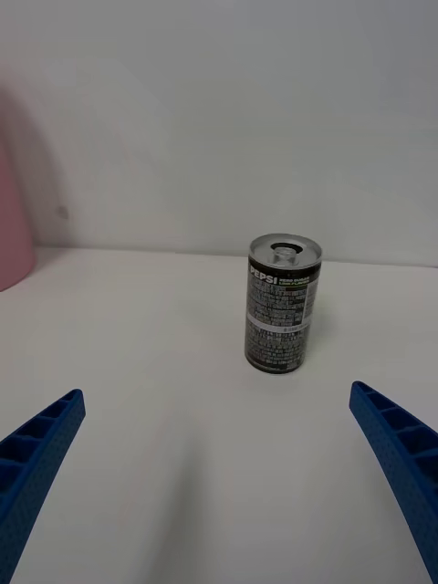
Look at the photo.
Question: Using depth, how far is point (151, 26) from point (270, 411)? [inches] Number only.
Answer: 14.5

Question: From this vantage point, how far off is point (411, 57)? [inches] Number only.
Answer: 13.0

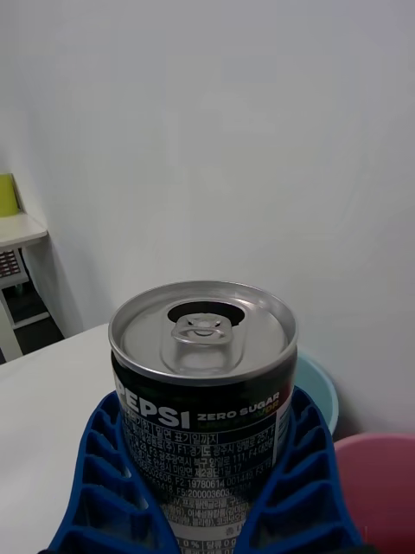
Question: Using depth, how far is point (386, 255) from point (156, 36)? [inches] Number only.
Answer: 14.0

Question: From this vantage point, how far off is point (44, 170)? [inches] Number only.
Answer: 43.8

